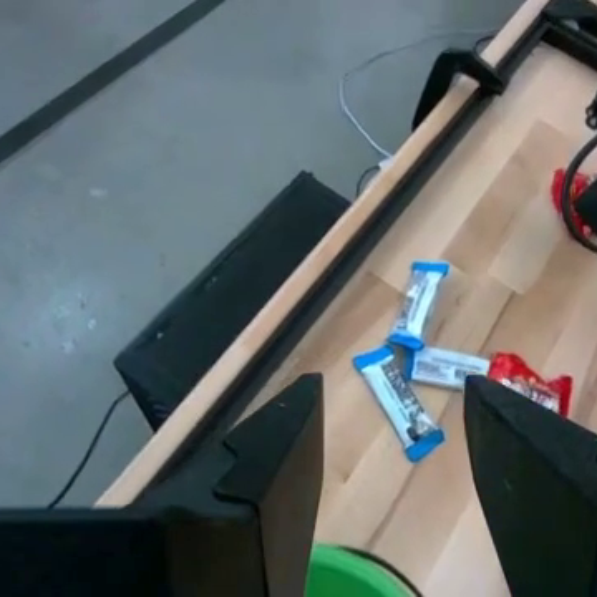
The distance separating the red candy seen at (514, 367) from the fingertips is 368 mm.
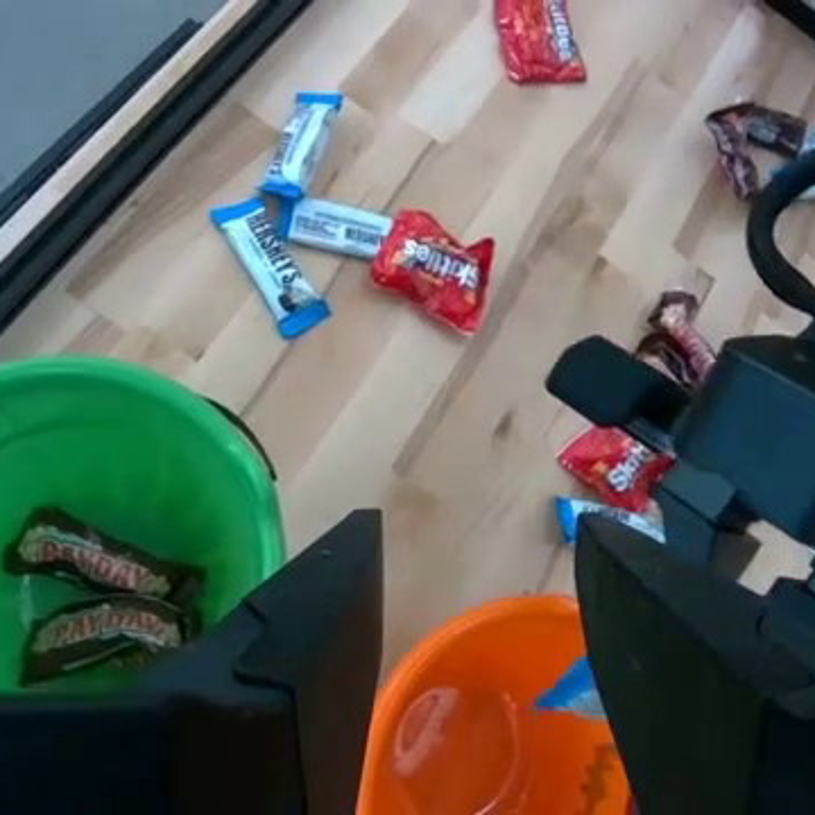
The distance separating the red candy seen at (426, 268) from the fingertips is 383 mm.
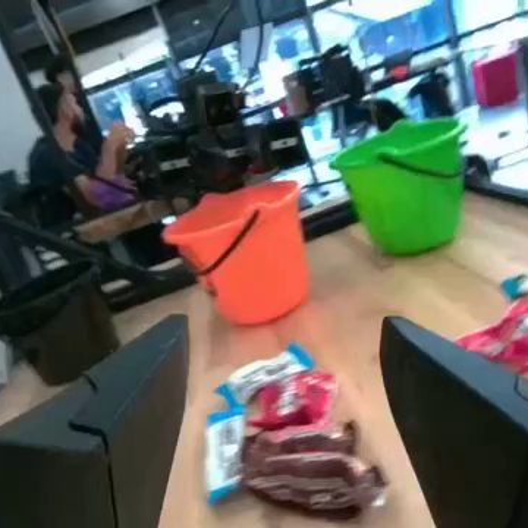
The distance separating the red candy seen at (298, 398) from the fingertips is 278 mm.
